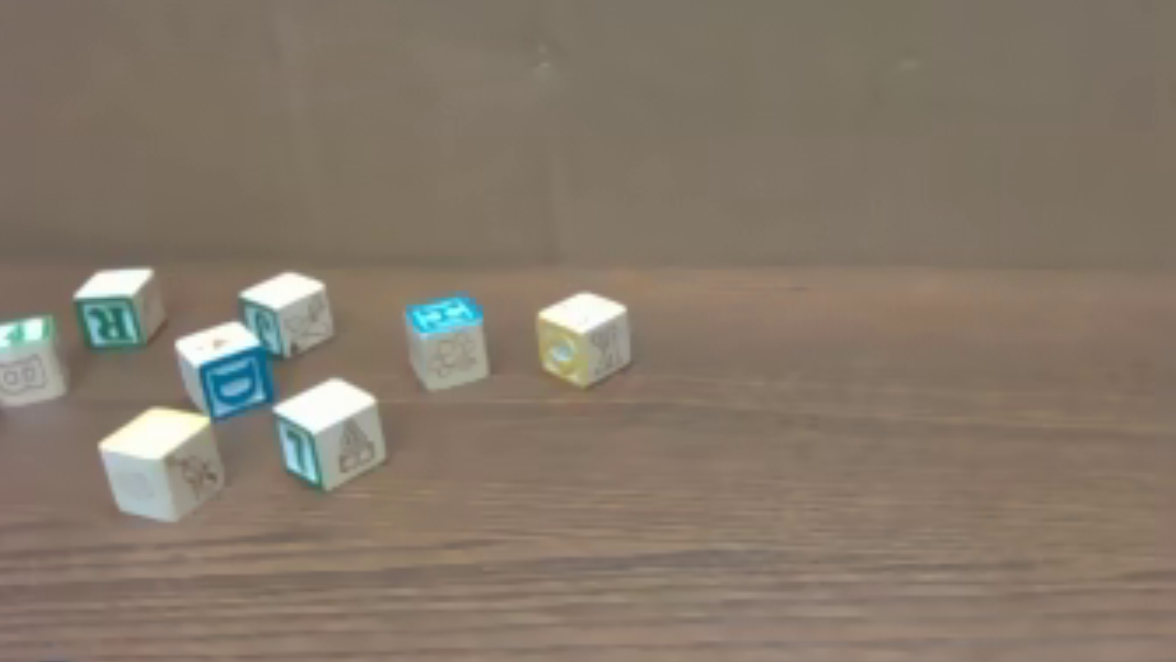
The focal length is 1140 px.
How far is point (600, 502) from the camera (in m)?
0.442
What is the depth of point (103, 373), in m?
0.556
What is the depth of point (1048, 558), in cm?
40.1
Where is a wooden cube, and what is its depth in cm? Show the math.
Location: (159, 457)
Edge pixels: (114, 489), (214, 439)
Size in pixels = sqrt((214 - 114)^2 + (489 - 439)^2) = 112 px
True size: about 4.1 cm
Distance from the camera = focal length * true size / size in pixels = 1140 * 4.1 / 112 = 41.7 cm
